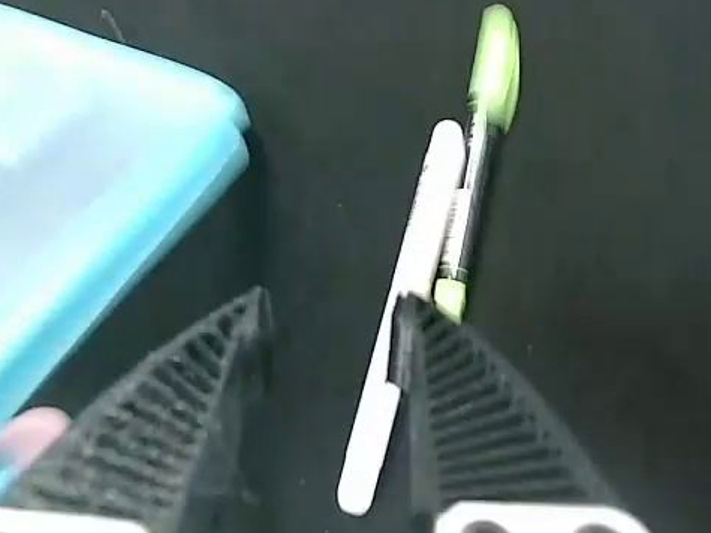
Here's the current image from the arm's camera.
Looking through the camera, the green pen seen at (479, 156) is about 252 mm away.
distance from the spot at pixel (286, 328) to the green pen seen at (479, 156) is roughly 95 mm
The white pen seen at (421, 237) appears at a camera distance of 239 mm.
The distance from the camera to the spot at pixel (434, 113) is 263 mm.
